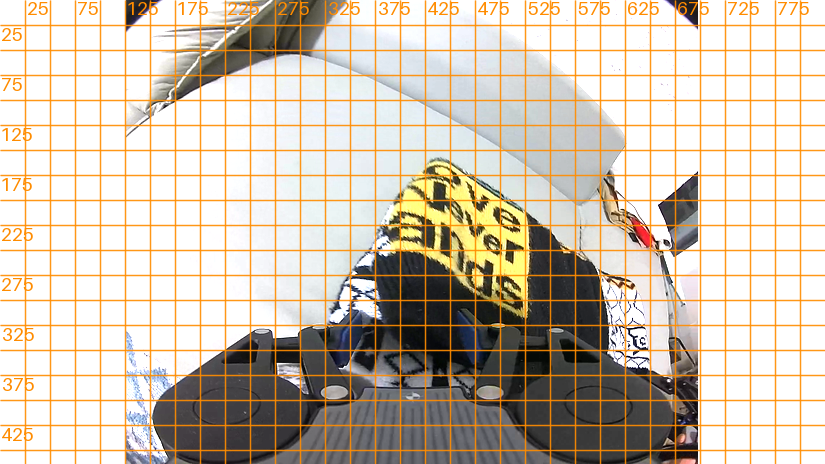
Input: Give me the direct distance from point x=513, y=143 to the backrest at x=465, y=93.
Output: 0.154 m
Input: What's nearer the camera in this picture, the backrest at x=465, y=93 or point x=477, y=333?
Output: point x=477, y=333
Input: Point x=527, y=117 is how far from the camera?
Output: 0.492 m
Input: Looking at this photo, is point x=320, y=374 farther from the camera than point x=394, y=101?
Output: no
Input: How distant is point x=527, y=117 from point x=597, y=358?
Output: 0.573 m
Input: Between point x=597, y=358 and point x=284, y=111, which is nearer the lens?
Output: point x=597, y=358
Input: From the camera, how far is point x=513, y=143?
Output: 0.529 m
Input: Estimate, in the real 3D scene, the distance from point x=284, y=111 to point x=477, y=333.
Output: 0.405 m
